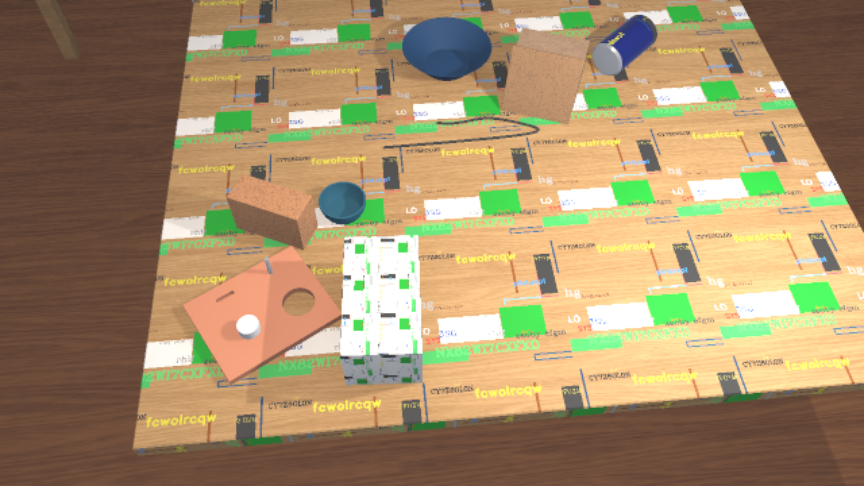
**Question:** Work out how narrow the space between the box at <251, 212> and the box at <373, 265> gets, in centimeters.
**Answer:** 8.3

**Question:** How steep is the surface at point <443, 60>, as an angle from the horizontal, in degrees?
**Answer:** 0

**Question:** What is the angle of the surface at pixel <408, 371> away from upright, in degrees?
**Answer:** 0

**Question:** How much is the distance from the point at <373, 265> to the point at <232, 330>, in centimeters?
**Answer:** 22.6

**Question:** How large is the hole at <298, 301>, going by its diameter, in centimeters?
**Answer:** 4.8

